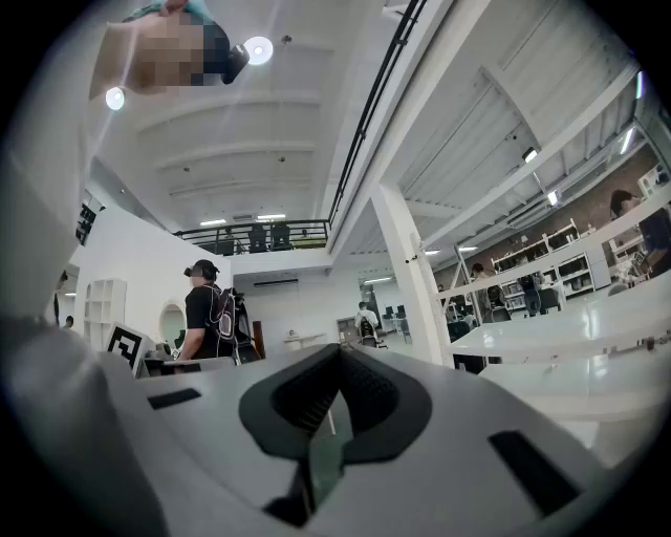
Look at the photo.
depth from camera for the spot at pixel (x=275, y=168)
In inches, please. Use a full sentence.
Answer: In camera coordinates, the spot at pixel (x=275, y=168) has a depth of 195.0 inches.
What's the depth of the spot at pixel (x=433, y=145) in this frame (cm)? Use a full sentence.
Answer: In camera coordinates, the spot at pixel (x=433, y=145) has a depth of 131.9 centimeters.
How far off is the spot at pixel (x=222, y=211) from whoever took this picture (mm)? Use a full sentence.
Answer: The spot at pixel (x=222, y=211) has a depth from the camera of 6089 millimeters.
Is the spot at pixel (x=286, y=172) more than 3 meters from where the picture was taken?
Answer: yep
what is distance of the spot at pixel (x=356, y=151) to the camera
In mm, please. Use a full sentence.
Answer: In camera coordinates, the spot at pixel (x=356, y=151) has a depth of 2245 millimeters.
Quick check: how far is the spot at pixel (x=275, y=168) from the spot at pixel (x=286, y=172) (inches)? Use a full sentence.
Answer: The segment joining the spot at pixel (x=275, y=168) and the spot at pixel (x=286, y=172) has a length of 18.0 inches.
